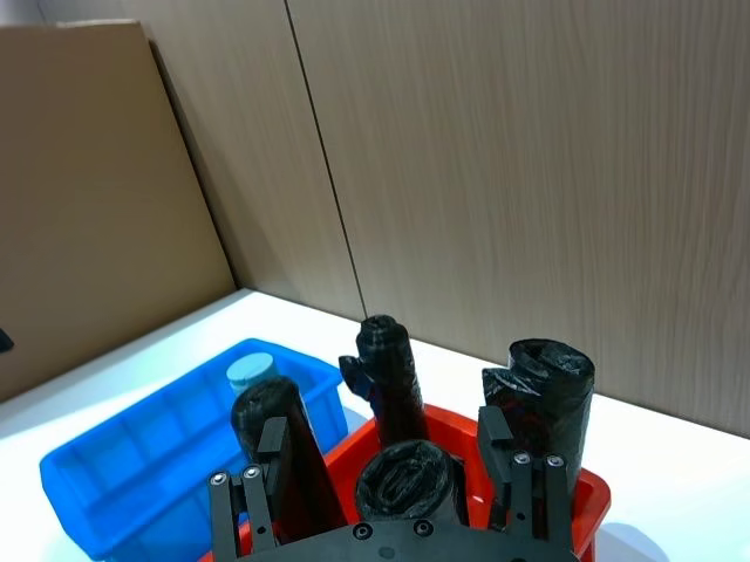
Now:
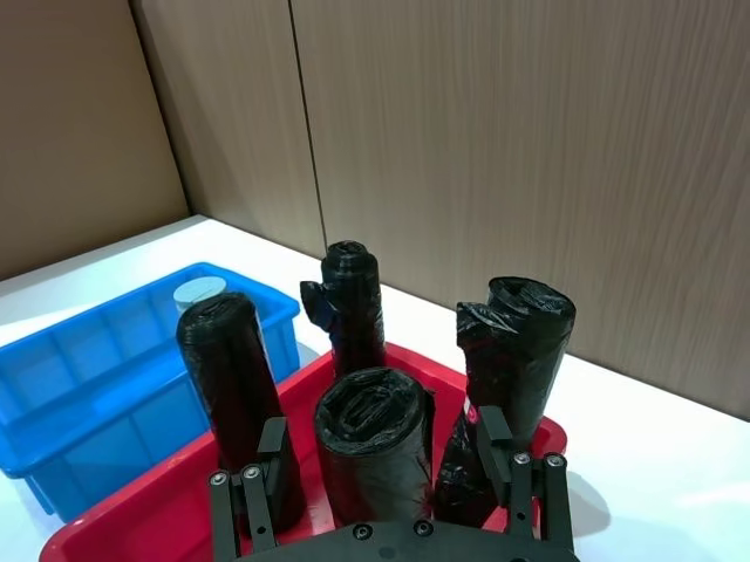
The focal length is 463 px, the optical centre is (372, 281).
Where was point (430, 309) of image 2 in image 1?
[470, 363]
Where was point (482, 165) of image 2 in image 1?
[500, 223]
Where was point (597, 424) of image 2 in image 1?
[649, 470]
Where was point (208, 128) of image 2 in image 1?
[247, 210]
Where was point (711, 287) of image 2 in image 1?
[745, 322]
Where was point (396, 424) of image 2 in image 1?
[428, 495]
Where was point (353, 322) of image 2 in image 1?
[390, 391]
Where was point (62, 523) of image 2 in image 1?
out of view
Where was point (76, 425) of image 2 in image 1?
[147, 504]
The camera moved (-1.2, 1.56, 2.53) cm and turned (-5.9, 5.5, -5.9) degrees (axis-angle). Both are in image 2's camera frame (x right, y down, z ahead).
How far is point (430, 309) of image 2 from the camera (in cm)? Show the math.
Same point in image 1: (470, 363)
Lens distortion: small
Without the rotation = (470, 363) rotated by (5.9, -5.5, 5.9) degrees = (417, 321)
Disparity in x = 417 − 430 = -13 px
Pixels from centre = 417 − 372 = 45 px
Depth = (focal length × move right − pixels from centre × move ahead) ÷ disparity = (463 × (-1.2) − 45 × 2.53) ÷ (-13) = (-555.6 − 113.85) ÷ (-13) = -669.45 ÷ (-13) = 51.5 cm
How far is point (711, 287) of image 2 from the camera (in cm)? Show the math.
Same point in image 1: (745, 322)
Lens distortion: small
Without the rotation = (745, 322) rotated by (5.9, -5.5, 5.9) degrees = (671, 306)
Disparity in x = 671 − 711 = -40 px
Pixels from centre = 671 − 372 = 299 px
Depth = (focal length × move right − pixels from centre × move ahead) ÷ disparity = (463 × (-1.2) − 299 × 2.53) ÷ (-40) = (-555.6 − 756.47) ÷ (-40) = -1312.07 ÷ (-40) = 32.8 cm
